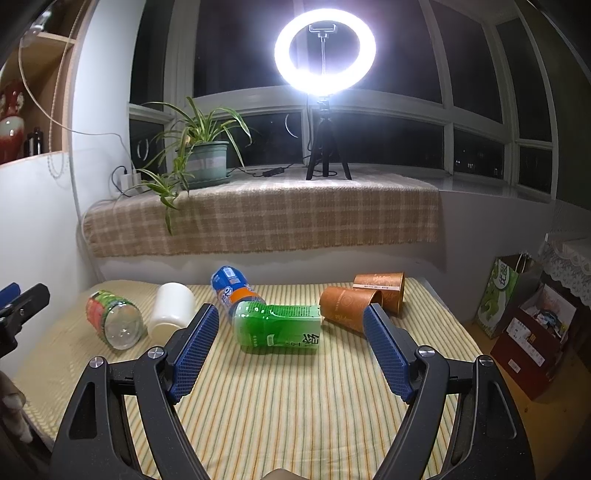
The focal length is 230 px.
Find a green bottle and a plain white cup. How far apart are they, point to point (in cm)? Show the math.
Green bottle: pixel (259, 324), depth: about 28.1 cm
Plain white cup: pixel (173, 312), depth: about 28.0 cm
Offset across the image: about 12.5 cm
Depth offset = 28.1 - 28.0 = 0.1 cm
Total distance = sqrt(offset across the image^2 + depth offset^2) = sqrt(12.5^2 + 0.1^2) = 12.5 cm
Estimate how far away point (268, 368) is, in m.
0.270
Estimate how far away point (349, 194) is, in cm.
43.4
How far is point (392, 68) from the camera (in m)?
0.933
